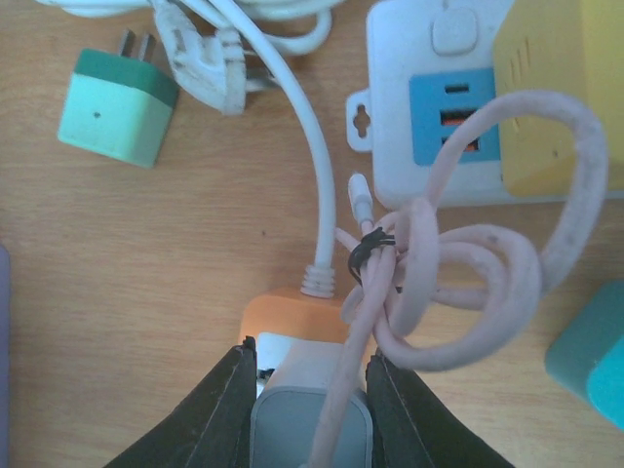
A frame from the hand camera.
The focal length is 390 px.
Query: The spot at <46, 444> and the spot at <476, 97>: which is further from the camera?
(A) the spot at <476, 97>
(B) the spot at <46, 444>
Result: B
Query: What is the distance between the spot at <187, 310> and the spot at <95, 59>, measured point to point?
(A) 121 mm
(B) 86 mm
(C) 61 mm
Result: A
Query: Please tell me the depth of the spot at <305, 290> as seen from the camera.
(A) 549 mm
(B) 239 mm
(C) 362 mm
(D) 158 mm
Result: D
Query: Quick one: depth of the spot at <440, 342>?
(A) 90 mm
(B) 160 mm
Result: B
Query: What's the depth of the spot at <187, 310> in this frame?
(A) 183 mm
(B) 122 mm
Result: A
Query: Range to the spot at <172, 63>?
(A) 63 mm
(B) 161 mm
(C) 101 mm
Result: B
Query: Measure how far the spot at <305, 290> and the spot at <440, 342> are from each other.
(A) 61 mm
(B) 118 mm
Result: A
